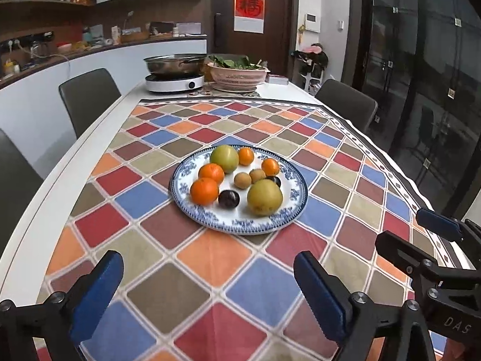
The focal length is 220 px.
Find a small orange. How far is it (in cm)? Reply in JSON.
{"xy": [204, 190], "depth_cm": 29.2}
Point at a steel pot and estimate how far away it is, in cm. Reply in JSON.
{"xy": [176, 65], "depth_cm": 70.4}
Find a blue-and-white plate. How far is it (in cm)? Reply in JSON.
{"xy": [239, 220], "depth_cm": 28.2}
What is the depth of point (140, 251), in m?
0.253
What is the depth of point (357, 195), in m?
0.335
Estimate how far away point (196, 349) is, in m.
0.166
